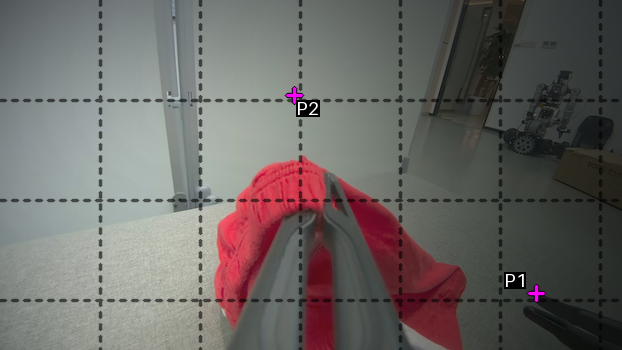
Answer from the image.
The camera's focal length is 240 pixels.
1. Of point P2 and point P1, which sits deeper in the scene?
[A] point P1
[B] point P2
B
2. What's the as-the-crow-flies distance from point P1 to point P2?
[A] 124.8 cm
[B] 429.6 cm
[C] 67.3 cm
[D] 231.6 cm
C
